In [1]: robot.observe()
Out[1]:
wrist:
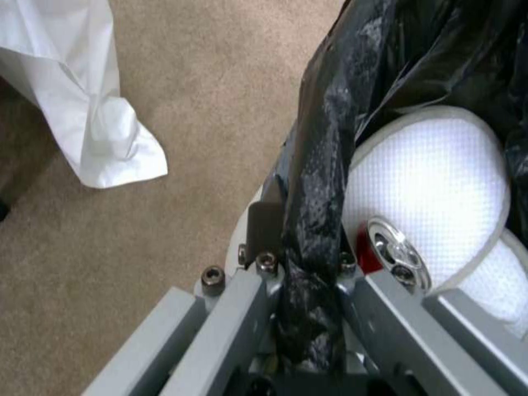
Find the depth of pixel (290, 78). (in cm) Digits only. 63.5
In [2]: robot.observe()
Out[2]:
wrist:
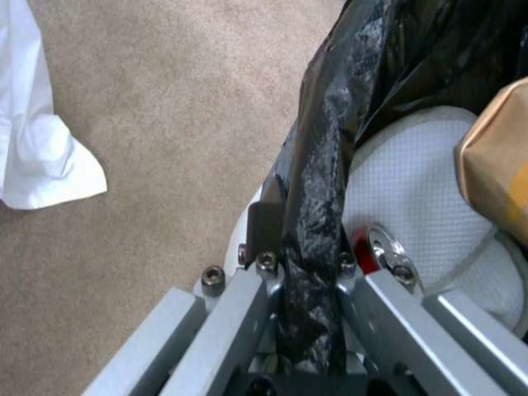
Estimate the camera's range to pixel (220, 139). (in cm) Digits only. 58.3
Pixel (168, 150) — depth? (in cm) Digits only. 51.8
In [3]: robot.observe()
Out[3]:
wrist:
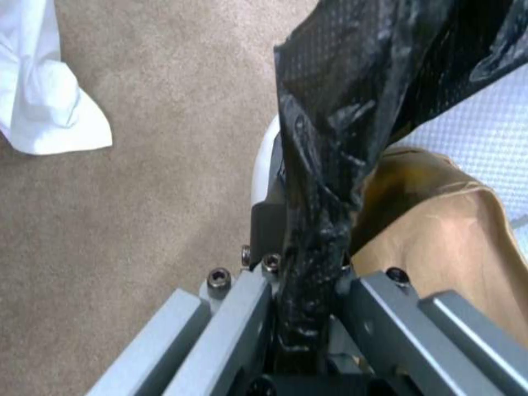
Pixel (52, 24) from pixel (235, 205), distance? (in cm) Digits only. 35.6
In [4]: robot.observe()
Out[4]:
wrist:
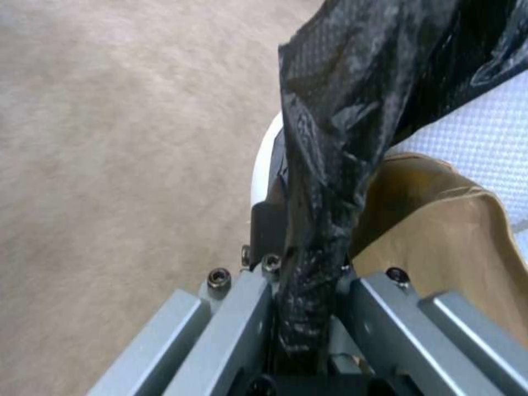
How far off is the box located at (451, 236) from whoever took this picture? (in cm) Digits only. 14.0
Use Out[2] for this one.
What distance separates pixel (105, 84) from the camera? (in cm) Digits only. 50.7
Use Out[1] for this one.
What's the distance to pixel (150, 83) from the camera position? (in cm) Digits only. 49.3
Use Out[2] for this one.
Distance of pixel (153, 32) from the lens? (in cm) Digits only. 60.2
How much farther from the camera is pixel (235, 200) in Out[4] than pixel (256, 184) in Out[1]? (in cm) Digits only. 9.8
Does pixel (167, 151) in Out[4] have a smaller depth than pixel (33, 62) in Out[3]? no
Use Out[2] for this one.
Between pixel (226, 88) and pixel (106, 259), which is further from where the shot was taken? pixel (226, 88)
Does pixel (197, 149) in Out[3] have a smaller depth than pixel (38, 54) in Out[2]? no
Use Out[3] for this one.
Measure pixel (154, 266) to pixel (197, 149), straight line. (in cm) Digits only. 18.2
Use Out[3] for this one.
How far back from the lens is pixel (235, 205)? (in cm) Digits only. 52.0
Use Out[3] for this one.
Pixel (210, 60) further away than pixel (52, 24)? yes
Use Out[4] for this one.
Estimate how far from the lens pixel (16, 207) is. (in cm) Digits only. 42.0
